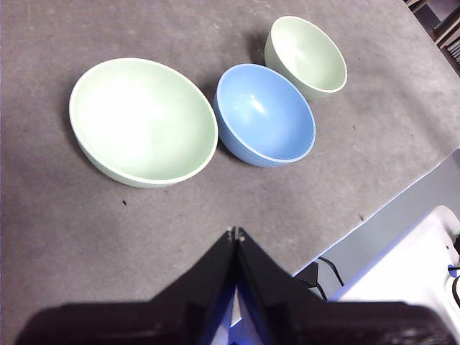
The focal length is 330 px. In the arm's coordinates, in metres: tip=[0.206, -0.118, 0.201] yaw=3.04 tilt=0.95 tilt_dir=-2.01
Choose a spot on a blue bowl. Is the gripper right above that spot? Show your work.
Blue bowl: pixel (266, 121)
Going straight down, the gripper lands at: (143, 305)
Offset right in the image ≈ 0.130 m
Offset up in the image ≈ 0.235 m
Image right, in the arm's axes = (cos(yaw), sin(yaw)) = (cos(3.04), sin(3.04)) = (-0.995, 0.101)
Image up, in the arm's axes = (-sin(yaw), cos(yaw)) = (-0.101, -0.995)
Move = offset right × image right + offset up × image up = 0.130 × (-0.995, 0.101) + 0.235 × (-0.101, -0.995) = (-0.153, -0.221) m
Target = tip + move = (0.206, -0.118) + (-0.153, -0.221) = (0.053, -0.339) m
Distance to move = √((-0.153)² + (-0.221)²) = 0.269 m
Lined up (within 0.02 m)? 0.269 ≥ 0.02, so no
